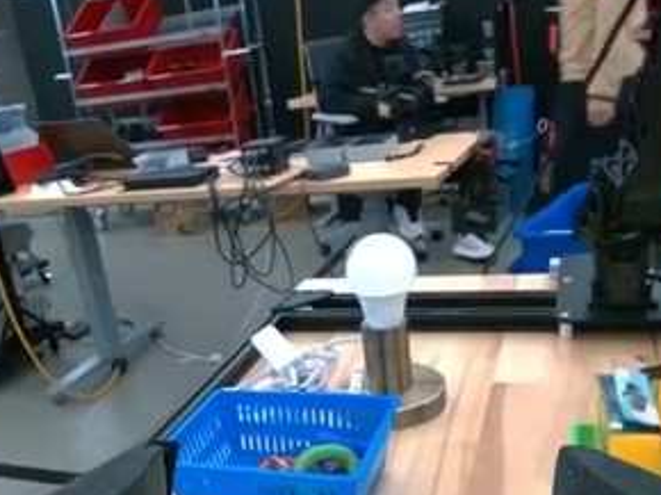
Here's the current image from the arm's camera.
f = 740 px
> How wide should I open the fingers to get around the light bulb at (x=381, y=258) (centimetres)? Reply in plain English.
The real-world width of the light bulb at (x=381, y=258) is close to 5.2 centimetres.
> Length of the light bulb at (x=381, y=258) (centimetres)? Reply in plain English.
Tip to tip, the light bulb at (x=381, y=258) measures about 7.6 centimetres.
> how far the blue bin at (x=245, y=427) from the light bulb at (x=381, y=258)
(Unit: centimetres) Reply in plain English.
Straight-line distance, the blue bin at (x=245, y=427) to the light bulb at (x=381, y=258): 17.5 centimetres.
